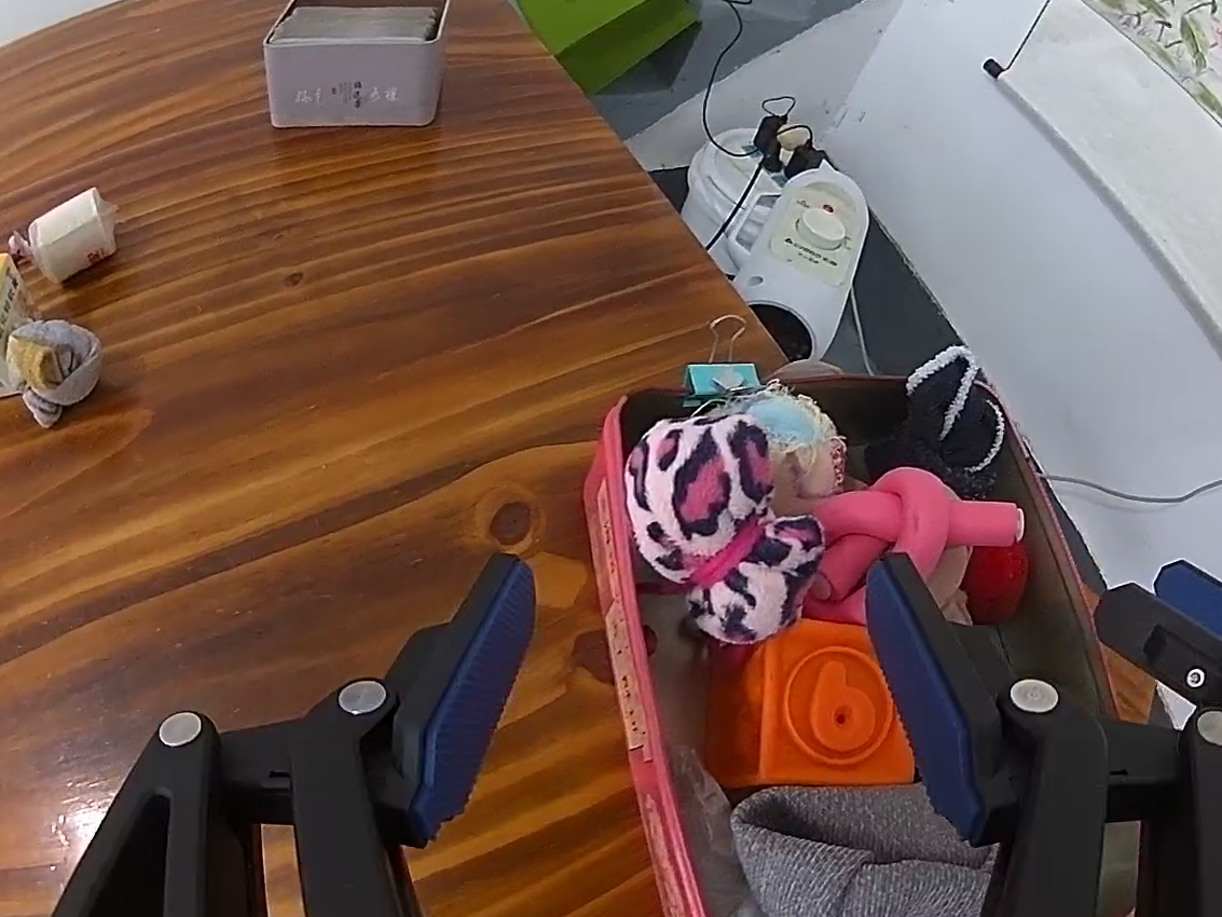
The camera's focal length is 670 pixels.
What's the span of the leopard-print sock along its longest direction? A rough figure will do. 7 centimeters.
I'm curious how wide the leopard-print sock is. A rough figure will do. 4 centimeters.
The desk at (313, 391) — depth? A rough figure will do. 25 centimeters.
